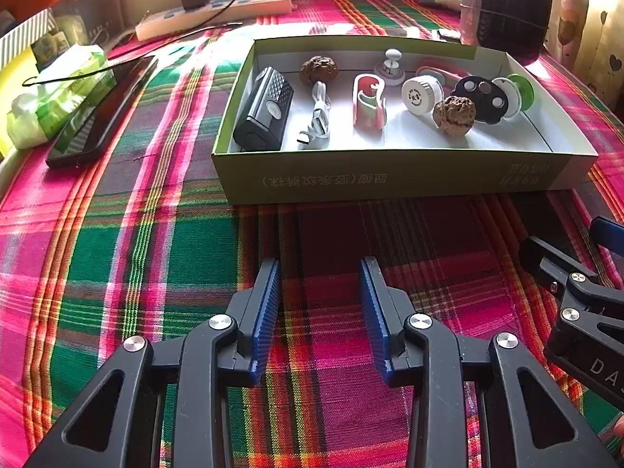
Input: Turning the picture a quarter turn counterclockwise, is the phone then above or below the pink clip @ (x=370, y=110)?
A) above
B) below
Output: B)
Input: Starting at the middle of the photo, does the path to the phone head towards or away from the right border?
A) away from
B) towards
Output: A)
